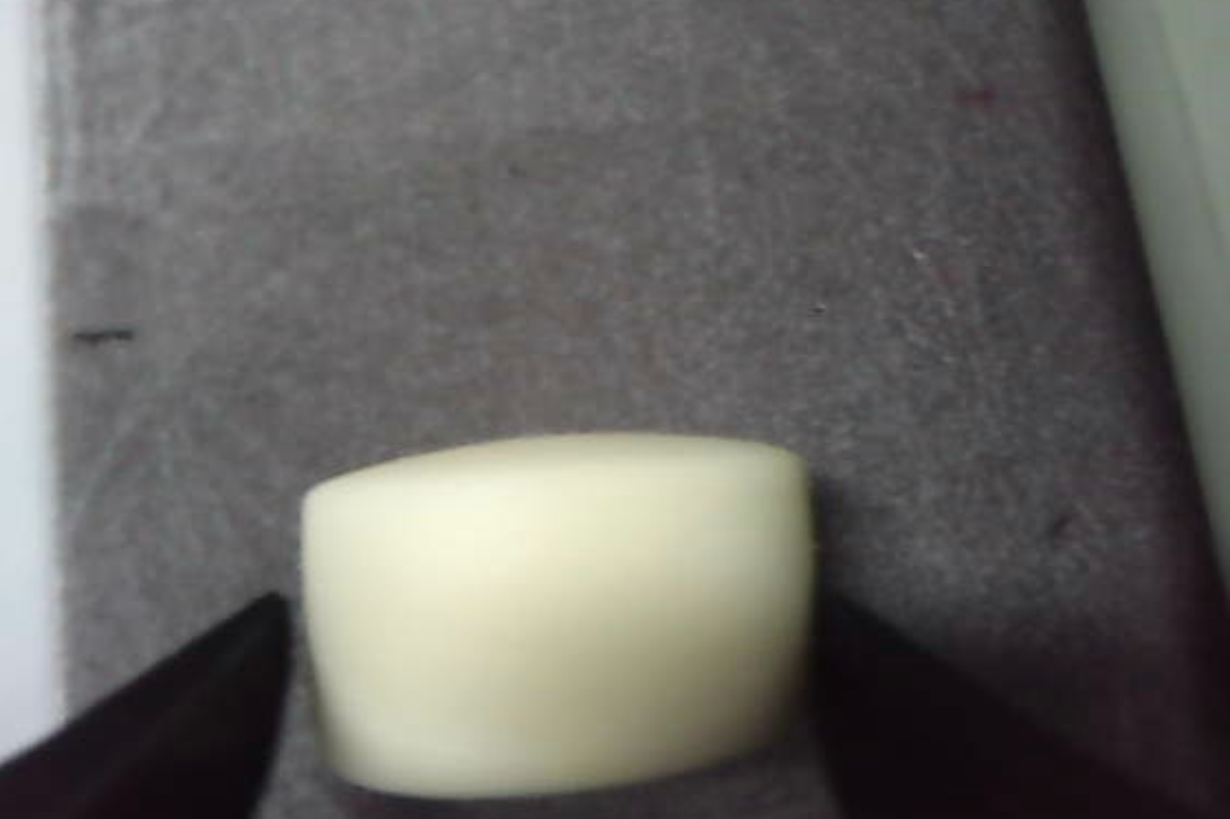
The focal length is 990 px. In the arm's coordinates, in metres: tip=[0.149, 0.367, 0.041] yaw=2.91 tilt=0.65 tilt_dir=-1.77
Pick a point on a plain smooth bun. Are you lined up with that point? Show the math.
Plain smooth bun: pixel (559, 613)
Going straight down, the gripper lands at: (551, 624)
Gap right in the picture ~ 0.001 m
Gap up in the picture ~ 0.000 m
Picture right, in the arm's axes = (cos(yaw), sin(yaw)) = (cos(2.91), sin(2.91)) = (-0.973, 0.230)
Picture up, in the arm's axes = (-sin(yaw), cos(yaw)) = (-0.230, -0.973)
Move = gap right * picture right + gap up * picture up = 0.001 * (-0.973, 0.230) + 0.000 * (-0.230, -0.973) = (-0.001, 0.000) m
Goal = tip + move = (0.149, 0.367) + (-0.001, 0.000) = (0.148, 0.367) m
Distance to move = sqrt((-0.001)**2 + 0.000**2) = 0.001 m
Lined up (within 0.02 m)? 0.001 < 0.02, so yes
